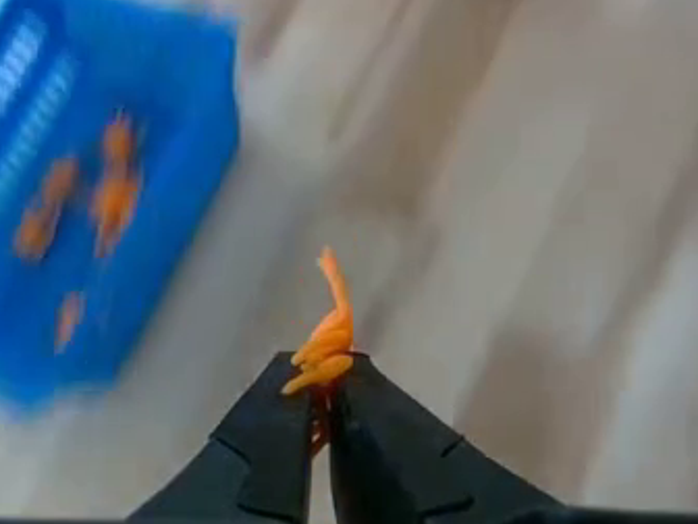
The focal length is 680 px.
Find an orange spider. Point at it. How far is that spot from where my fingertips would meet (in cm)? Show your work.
Where the fingertips would meet: at (320, 389), depth ~ 11.0 cm
Orange spider: at (34, 236), depth ~ 30.2 cm
Ahead = object depth - fingertip depth = 30.2 - 11.0 = 19.2 cm
Right of the fingertips ~ -11.0 cm
Down from the fingertips ~ -3.5 cm
Distance = sqrt(ahead**2 + right**2 + down**2) = sqrt(19.2**2 + (-11.0)**2 + (-3.5)**2) = 22.4 cm
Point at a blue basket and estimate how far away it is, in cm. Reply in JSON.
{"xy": [84, 55], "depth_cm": 31.0}
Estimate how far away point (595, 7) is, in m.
0.260
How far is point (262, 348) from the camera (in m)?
0.259
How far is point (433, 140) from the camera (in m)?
0.264
